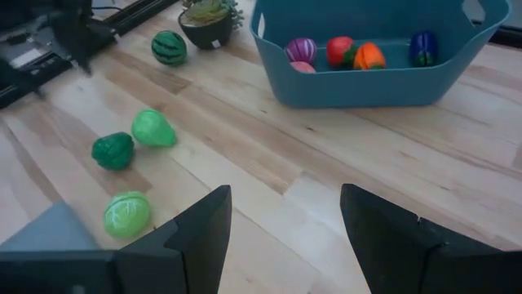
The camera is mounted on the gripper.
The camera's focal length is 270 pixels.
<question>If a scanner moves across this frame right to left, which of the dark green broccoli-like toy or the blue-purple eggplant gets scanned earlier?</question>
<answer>the blue-purple eggplant</answer>
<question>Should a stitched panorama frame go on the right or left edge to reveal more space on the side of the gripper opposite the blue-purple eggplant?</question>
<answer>left</answer>
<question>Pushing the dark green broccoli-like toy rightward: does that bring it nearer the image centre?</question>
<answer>yes</answer>
